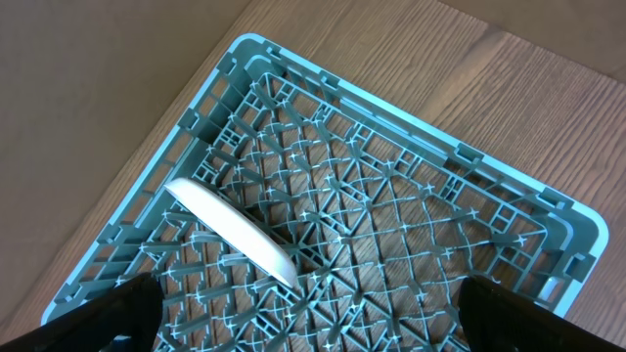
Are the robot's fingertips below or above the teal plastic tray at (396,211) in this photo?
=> below
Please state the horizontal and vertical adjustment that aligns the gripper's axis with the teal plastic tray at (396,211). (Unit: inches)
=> 4.6 to the right / 6.2 down
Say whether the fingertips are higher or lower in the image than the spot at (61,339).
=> higher
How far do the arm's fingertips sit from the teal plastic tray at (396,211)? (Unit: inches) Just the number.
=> 14.3
